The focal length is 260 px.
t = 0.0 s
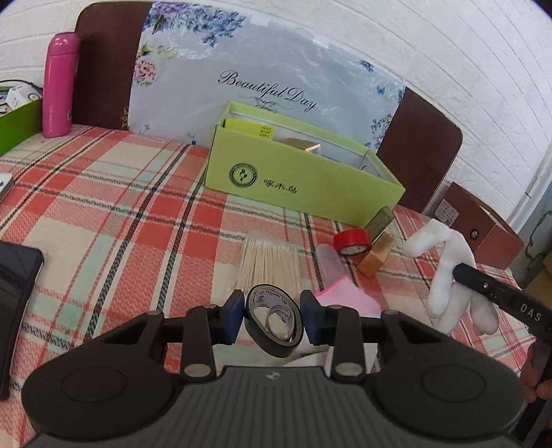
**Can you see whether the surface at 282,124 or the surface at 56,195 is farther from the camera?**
It would be the surface at 282,124.

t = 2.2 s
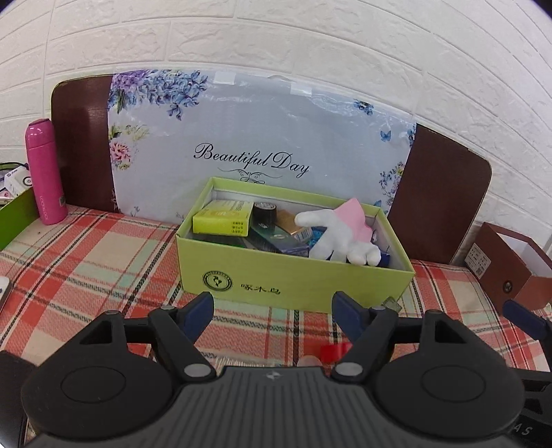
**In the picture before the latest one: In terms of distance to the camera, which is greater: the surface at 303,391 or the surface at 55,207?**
I'd go with the surface at 55,207.

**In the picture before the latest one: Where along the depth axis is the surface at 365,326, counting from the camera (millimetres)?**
Around 90 millimetres.

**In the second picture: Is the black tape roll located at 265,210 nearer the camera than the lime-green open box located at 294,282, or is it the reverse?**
The lime-green open box is nearer.

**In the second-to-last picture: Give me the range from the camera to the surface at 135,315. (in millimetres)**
I'd say 172 millimetres.

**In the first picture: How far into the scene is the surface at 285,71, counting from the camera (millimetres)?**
Maybe 363 millimetres.

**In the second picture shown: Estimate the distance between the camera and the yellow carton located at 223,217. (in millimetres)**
It's 290 millimetres away.

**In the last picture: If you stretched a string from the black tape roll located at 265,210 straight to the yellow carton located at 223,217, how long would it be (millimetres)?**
It comes to 85 millimetres.

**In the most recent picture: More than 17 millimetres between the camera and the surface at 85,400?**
Yes

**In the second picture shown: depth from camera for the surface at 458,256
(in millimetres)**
Looks like 460 millimetres.

